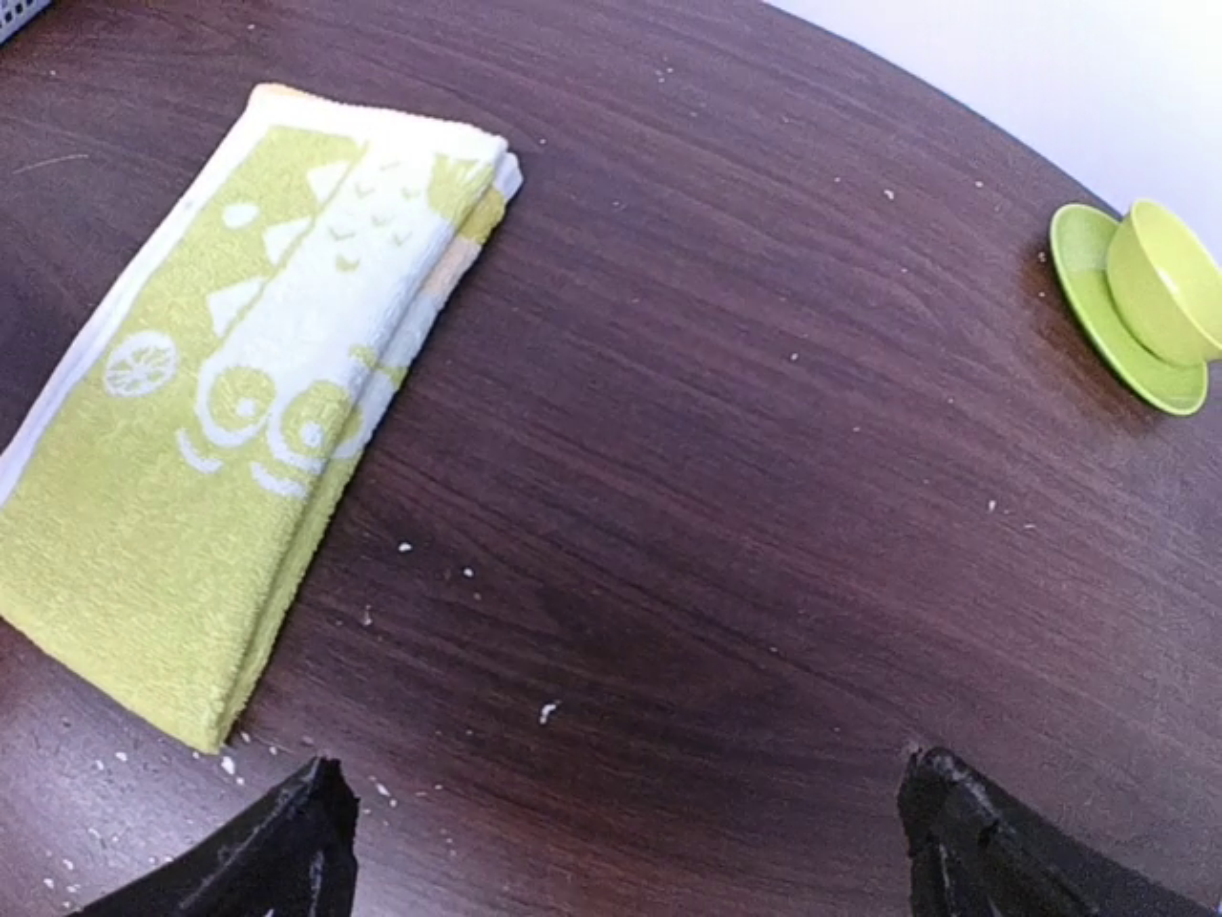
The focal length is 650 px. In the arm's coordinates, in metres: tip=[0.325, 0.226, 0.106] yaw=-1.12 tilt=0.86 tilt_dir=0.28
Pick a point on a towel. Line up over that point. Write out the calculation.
Towel: pixel (176, 469)
Where the gripper would land: (571, 769)
Error right in the picture ≈ -0.132 m
Error up in the picture ≈ 0.081 m
Picture right, in the arm's axes = (cos(yaw), sin(yaw)) = (cos(-1.12), sin(-1.12)) = (0.436, -0.900)
Picture up, in the arm's axes = (-sin(yaw), cos(yaw)) = (0.900, 0.436)
Move = error right × picture right + error up × picture up = -0.132 × (0.436, -0.900) + 0.081 × (0.900, 0.436) = (0.015, 0.154) m
Goal = tip + move = (0.325, 0.226) + (0.015, 0.154) = (0.340, 0.380) m
Length of the move = √(0.015² + 0.154²) = 0.155 m
Lined up before the move (within 0.02 m)? 0.155 ≥ 0.02, so no
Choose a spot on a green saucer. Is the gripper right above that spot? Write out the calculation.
Green saucer: pixel (1177, 390)
Where the gripper would land: (571, 769)
Error right in the picture ≈ 0.362 m
Error up in the picture ≈ 0.163 m
Picture right, in the arm's axes = (cos(yaw), sin(yaw)) = (cos(-1.12), sin(-1.12)) = (0.436, -0.900)
Picture up, in the arm's axes = (-sin(yaw), cos(yaw)) = (0.900, 0.436)
Move = error right × picture right + error up × picture up = 0.362 × (0.436, -0.900) + 0.163 × (0.900, 0.436) = (0.305, -0.255) m
Goal = tip + move = (0.325, 0.226) + (0.305, -0.255) = (0.630, -0.029) m
Length of the move = √(0.305² + (-0.255)²) = 0.398 m
Lined up (within 0.02 m)? 0.398 ≥ 0.02, so no
